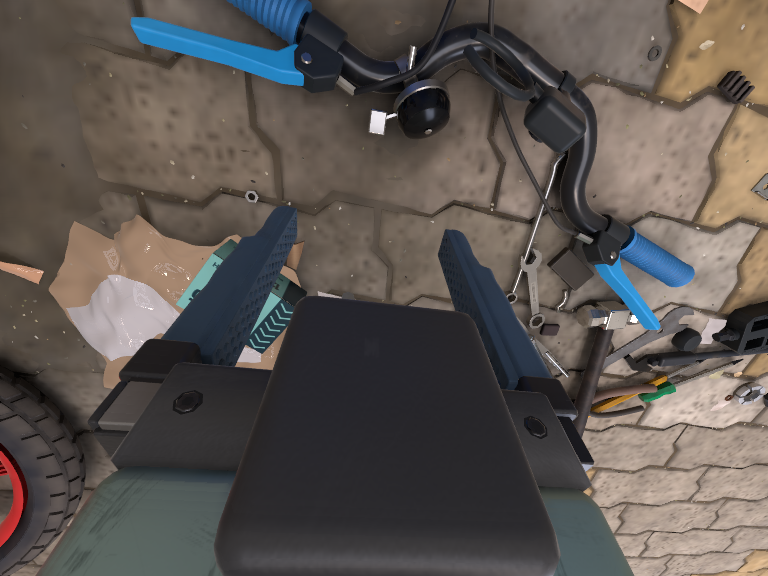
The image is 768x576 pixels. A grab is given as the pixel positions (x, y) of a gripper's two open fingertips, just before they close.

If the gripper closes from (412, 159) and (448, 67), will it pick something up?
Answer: No

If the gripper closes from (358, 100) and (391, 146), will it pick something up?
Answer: Yes

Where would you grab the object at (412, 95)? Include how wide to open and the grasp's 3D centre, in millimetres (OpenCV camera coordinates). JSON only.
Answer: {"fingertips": [[386, 160], [391, 59]], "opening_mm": 72, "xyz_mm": [4, -146, 252]}

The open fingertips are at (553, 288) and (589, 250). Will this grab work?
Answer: Yes

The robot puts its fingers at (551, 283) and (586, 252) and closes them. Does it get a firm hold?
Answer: Yes

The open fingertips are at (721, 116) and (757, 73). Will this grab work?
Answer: Yes

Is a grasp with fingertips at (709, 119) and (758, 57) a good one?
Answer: Yes

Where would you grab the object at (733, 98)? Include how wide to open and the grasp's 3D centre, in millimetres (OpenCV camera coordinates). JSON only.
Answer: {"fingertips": [[714, 107], [749, 66]], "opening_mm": 37, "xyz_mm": [320, -185, 278]}

